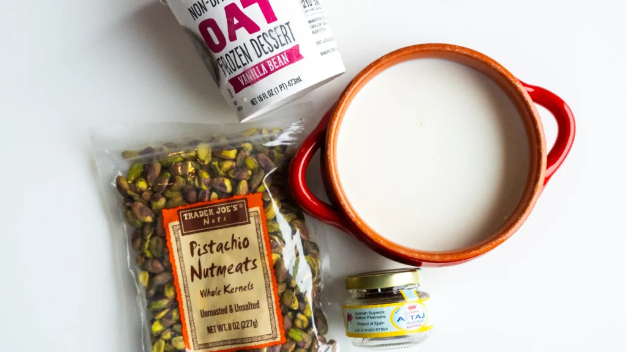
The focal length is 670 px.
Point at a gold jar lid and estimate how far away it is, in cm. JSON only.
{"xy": [384, 279], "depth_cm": 45.3}
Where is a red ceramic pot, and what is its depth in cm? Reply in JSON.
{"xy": [515, 94], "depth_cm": 45.6}
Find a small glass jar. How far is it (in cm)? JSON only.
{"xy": [387, 309], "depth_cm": 44.8}
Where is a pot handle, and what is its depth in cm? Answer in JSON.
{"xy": [302, 172], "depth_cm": 46.0}
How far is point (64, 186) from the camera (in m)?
0.516
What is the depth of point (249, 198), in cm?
47.3
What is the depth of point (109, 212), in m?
0.508
